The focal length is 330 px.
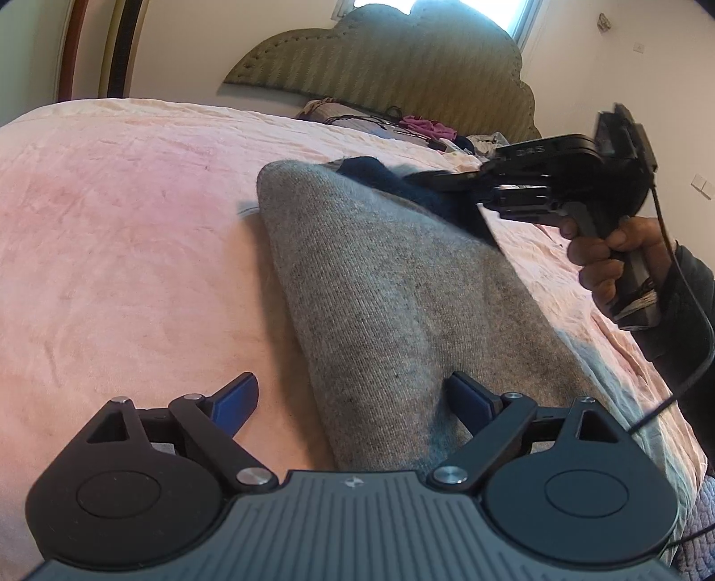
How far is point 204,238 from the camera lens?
23.5 centimetres

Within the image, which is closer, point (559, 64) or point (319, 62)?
point (319, 62)

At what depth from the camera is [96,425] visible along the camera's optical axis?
70mm

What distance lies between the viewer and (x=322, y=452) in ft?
0.476

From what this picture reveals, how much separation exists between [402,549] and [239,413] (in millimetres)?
98

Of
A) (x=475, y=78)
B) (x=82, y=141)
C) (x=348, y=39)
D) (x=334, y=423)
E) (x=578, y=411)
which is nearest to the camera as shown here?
(x=578, y=411)

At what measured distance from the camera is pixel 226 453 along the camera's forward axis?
0.069 m

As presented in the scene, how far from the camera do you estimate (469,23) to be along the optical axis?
124.8 cm

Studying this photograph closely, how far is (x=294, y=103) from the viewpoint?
1.355 m

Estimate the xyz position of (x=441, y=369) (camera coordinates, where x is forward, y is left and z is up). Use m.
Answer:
(0.148, -0.041, -0.033)

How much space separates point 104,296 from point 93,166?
0.714ft

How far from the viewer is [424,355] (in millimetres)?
145

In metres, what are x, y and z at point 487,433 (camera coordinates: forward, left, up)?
(0.076, -0.035, -0.035)

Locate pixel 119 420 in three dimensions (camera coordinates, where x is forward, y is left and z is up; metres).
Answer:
(0.078, 0.069, -0.037)

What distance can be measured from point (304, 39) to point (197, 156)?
1240 mm

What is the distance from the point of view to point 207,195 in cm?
28.5

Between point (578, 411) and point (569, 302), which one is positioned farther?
point (569, 302)

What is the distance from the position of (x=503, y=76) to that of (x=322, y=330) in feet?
6.932

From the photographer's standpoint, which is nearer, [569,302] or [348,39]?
[569,302]

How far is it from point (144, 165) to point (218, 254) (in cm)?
18.7

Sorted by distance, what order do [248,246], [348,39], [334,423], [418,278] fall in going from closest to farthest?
[334,423] < [418,278] < [248,246] < [348,39]

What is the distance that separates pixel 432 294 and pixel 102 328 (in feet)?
0.600

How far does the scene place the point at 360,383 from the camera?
0.432 feet
